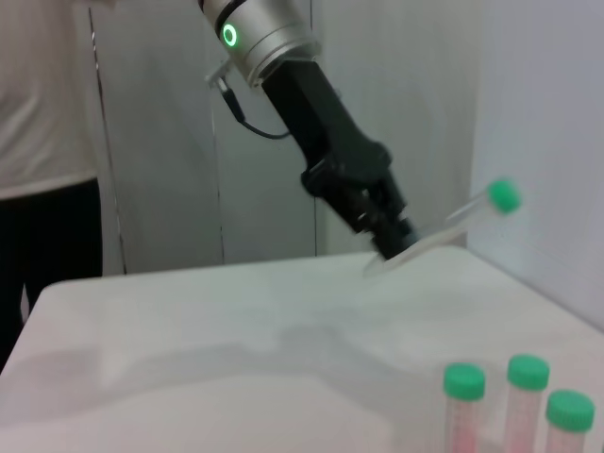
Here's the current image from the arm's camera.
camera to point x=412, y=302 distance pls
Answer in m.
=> 0.68 m
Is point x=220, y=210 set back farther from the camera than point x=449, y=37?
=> yes
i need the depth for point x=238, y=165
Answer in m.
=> 1.96 m
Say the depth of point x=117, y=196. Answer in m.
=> 1.99 m
